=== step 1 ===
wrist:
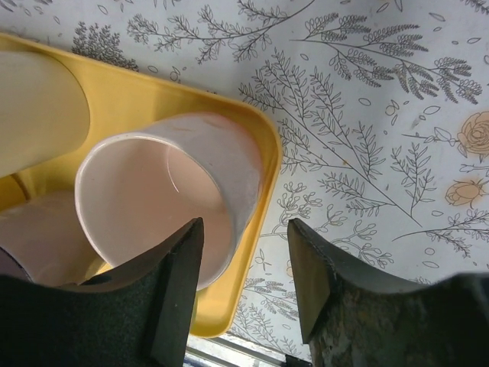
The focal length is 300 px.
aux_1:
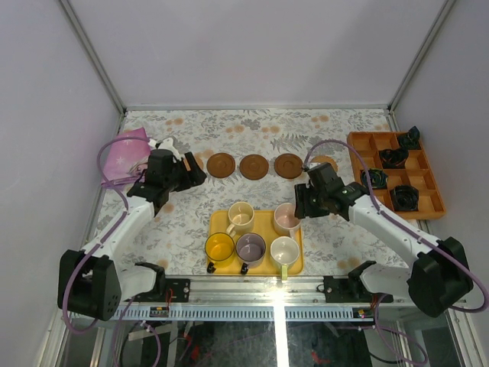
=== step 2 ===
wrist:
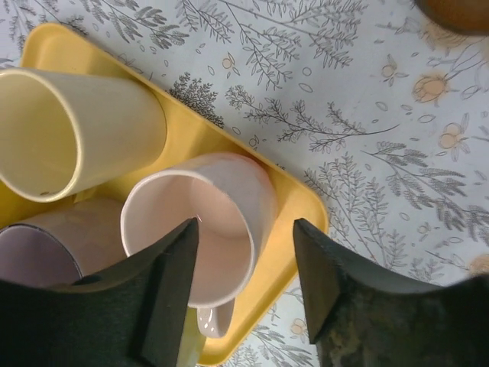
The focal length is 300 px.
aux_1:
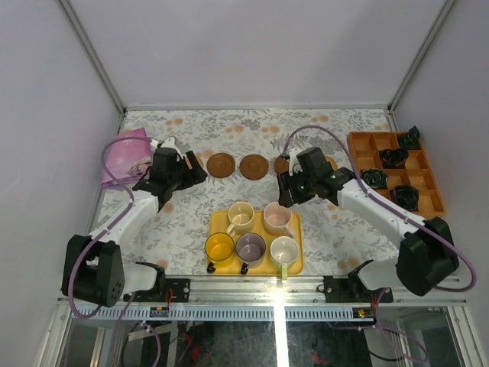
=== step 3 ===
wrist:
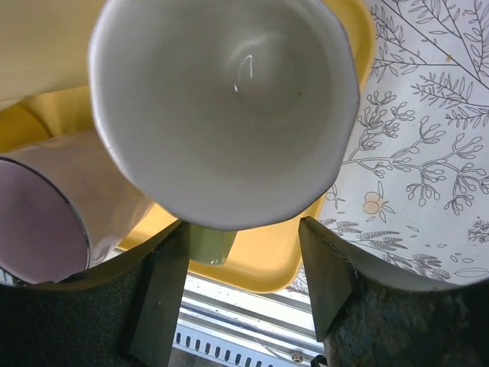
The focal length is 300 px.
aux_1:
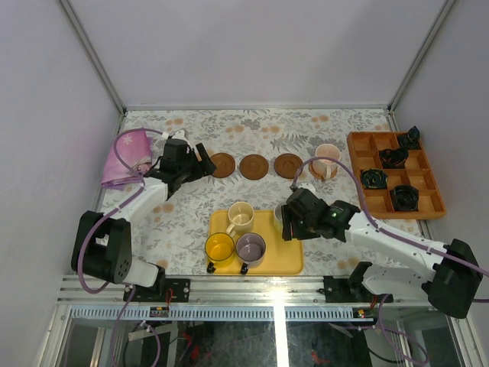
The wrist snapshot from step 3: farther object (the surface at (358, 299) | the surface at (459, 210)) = the surface at (459, 210)
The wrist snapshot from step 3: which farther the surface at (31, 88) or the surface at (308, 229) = the surface at (31, 88)
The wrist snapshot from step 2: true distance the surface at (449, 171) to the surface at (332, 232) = 9 cm
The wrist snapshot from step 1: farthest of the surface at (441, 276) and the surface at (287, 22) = the surface at (441, 276)
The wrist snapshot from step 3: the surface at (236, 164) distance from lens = 12 cm
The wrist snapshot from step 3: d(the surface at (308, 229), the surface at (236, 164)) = 4 cm
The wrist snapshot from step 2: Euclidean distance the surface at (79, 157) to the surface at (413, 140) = 22 cm
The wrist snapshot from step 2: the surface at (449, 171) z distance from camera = 21 cm
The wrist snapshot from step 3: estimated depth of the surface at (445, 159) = 19 cm
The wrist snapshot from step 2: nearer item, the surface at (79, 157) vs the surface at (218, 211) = the surface at (79, 157)
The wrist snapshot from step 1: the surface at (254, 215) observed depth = 23 cm
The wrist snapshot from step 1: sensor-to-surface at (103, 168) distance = 15 cm
